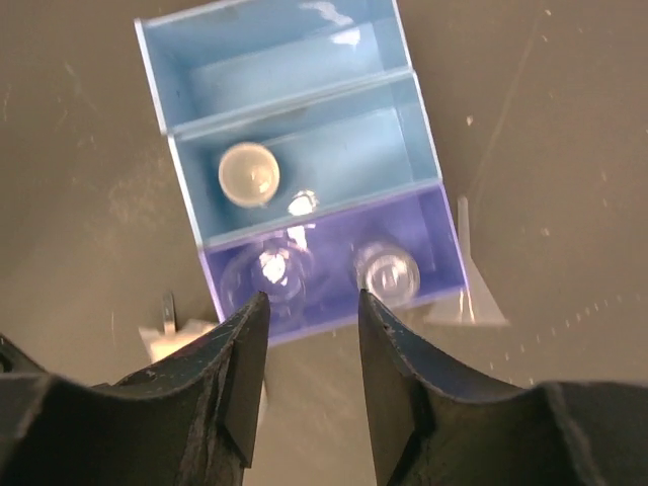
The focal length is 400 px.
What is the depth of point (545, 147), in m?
0.33
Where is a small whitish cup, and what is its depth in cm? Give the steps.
Location: (250, 172)
Endpoints: (249, 143), (249, 208)
Size in pixels = 208 - 143 = 65 px
True size ≈ 4.7 cm
Distance = focal length × true size / size in pixels = 400 × 4.7 / 65 = 28.9 cm
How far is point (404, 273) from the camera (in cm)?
24.7
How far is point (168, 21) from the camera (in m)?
0.26
